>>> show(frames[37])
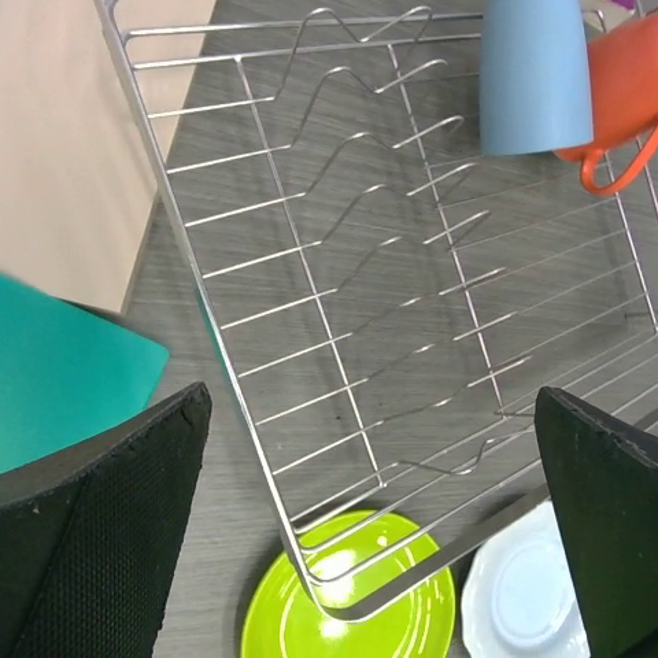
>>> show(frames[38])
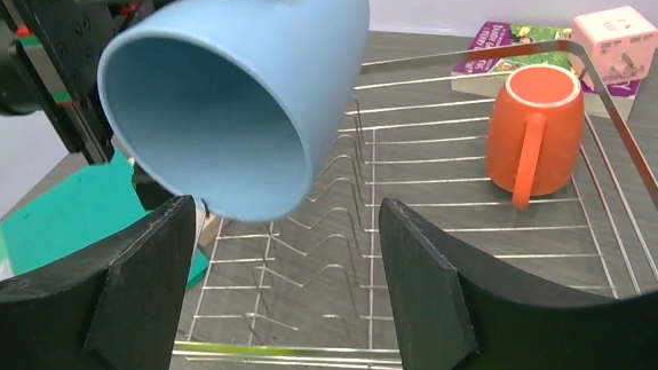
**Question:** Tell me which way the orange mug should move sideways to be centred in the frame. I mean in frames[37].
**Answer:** Left

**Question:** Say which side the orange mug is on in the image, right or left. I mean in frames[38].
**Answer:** Right

